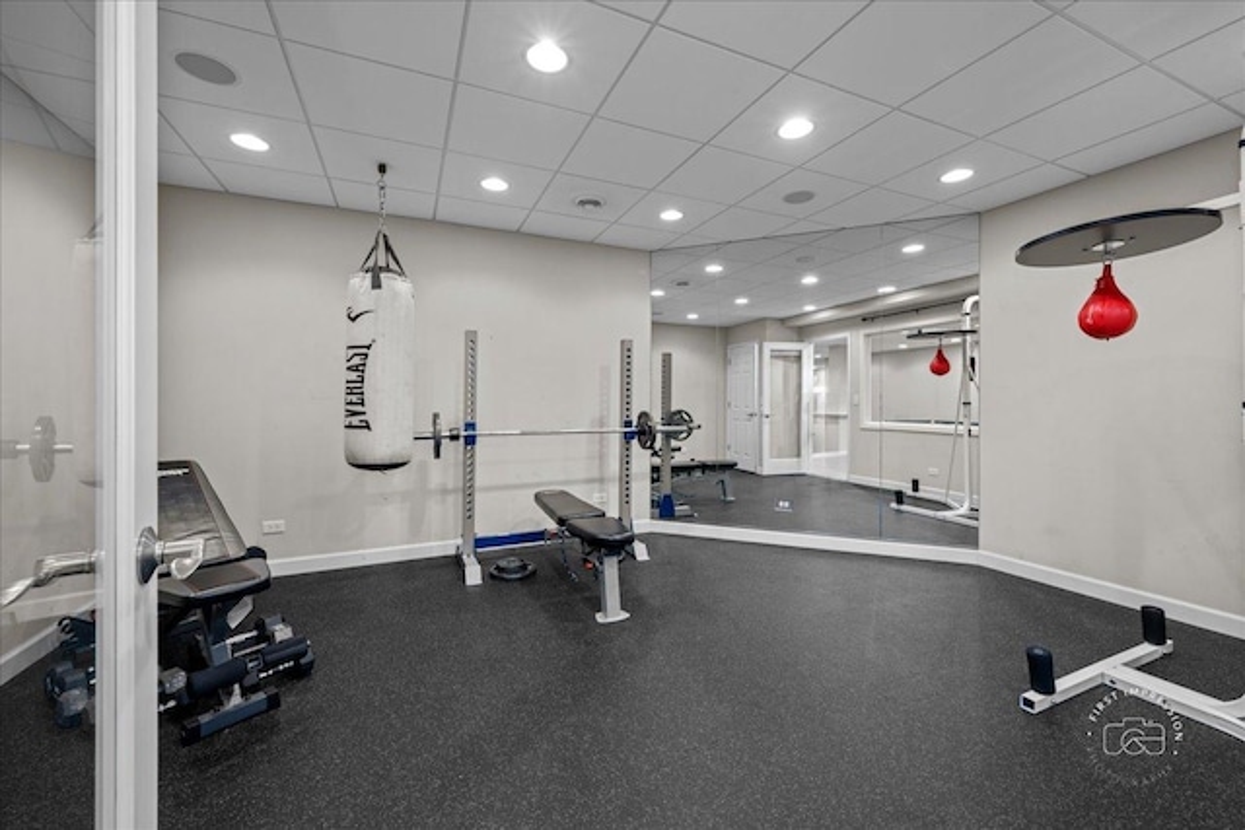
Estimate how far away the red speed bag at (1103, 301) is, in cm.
236.5
